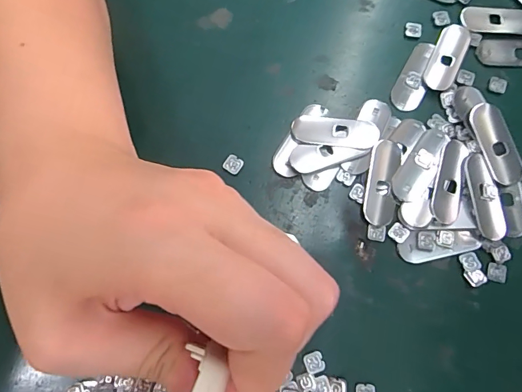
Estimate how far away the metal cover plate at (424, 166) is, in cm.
23.2
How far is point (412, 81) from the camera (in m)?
0.247
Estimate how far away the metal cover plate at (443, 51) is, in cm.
24.9
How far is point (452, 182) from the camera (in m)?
0.227
